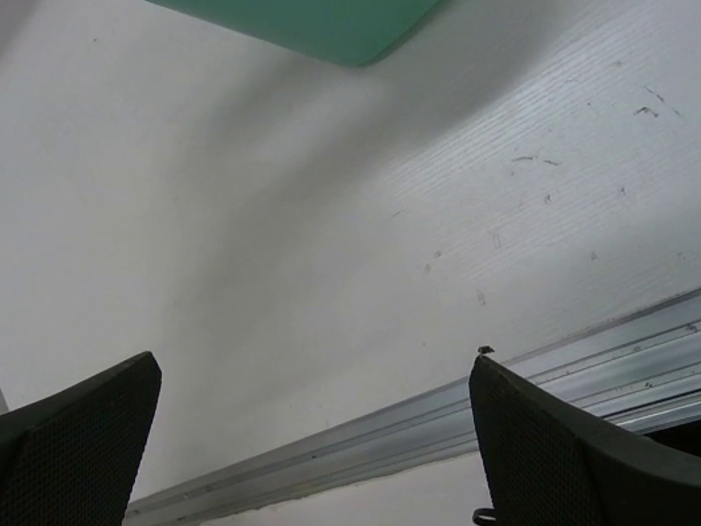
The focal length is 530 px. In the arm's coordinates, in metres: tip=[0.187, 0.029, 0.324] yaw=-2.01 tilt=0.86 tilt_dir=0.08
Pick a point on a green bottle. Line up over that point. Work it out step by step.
Green bottle: pixel (344, 20)
Going straight down, the gripper lands at: (527, 267)
Error right in the picture ≈ -0.119 m
Error up in the picture ≈ 0.178 m
Picture right, in the arm's axes = (cos(yaw), sin(yaw)) = (cos(-2.01), sin(-2.01)) = (-0.425, -0.905)
Picture up, in the arm's axes = (-sin(yaw), cos(yaw)) = (0.905, -0.425)
Move = error right × picture right + error up × picture up = -0.119 × (-0.425, -0.905) + 0.178 × (0.905, -0.425) = (0.212, 0.032) m
Goal = tip + move = (0.187, 0.029) + (0.212, 0.032) = (0.399, 0.061) m
Length of the move = √(0.212² + 0.032²) = 0.214 m
Lined up before the move (within 0.02 m)? 0.214 ≥ 0.02, so no
